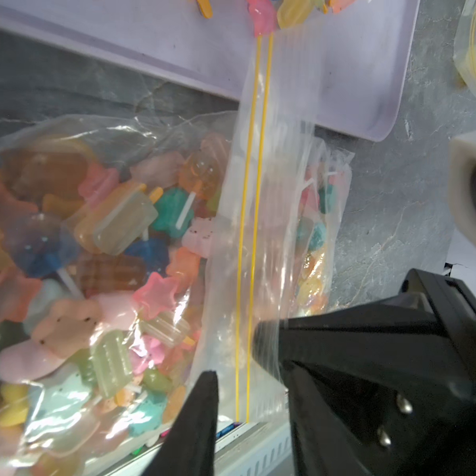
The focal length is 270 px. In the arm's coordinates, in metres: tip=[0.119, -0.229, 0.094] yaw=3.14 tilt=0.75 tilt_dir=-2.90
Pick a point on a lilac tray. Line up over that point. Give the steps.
Lilac tray: at (156, 37)
Where the gripper would land: (177, 319)
Gap right in the image ≈ 0.011 m (measured parallel to the ground, though from here the point appears left of the landing spot)
Gap up in the image ≈ 0.119 m
Image right, in the arm's axes = (cos(yaw), sin(yaw)) = (cos(3.14), sin(3.14)) = (-1.000, 0.002)
Image up, in the arm's axes = (-sin(yaw), cos(yaw)) = (-0.002, -1.000)
Move = gap right · image right + gap up · image up = 0.011 · (-1.000, 0.002) + 0.119 · (-0.002, -1.000) = (-0.011, -0.119) m
Goal = tip + move = (0.119, -0.229) + (-0.011, -0.119) = (0.108, -0.348) m
Length of the move = √((-0.011)² + (-0.119)²) = 0.120 m
Lined up already (within 0.02 m)? 0.120 ≥ 0.02, so no
